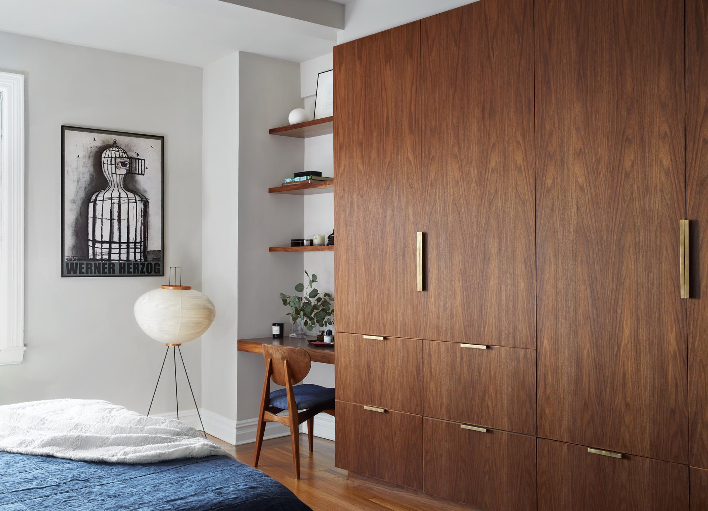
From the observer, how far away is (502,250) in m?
2.81

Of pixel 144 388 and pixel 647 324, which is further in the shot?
pixel 144 388

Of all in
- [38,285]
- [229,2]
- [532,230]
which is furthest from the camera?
[38,285]

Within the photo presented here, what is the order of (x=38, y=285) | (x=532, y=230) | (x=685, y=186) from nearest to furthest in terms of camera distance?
1. (x=685, y=186)
2. (x=532, y=230)
3. (x=38, y=285)

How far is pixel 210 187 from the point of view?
459 cm

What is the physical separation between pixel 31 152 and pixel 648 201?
3.60 meters

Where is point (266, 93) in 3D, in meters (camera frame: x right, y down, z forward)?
(-0.63, -1.17, 4.46)

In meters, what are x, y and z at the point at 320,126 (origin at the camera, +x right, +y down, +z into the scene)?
(-0.22, -0.87, 4.15)

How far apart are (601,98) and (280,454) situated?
2866mm

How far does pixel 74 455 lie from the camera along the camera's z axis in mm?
1974

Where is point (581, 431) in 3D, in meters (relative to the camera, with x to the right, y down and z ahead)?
(0.93, 0.72, 2.53)

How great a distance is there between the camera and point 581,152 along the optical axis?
8.34 ft

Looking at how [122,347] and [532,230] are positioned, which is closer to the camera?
[532,230]

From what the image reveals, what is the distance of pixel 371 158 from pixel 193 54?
1.85 metres

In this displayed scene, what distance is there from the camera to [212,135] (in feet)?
15.1

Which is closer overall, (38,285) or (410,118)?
(410,118)

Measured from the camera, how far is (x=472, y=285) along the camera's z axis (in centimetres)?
291

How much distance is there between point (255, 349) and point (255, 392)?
468 millimetres

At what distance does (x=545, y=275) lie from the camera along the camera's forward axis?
2660 mm

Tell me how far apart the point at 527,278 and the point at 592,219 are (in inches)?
15.1

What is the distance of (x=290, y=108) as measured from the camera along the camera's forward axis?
15.1 feet

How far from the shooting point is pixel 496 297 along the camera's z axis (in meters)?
2.82

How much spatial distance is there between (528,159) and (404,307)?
978mm
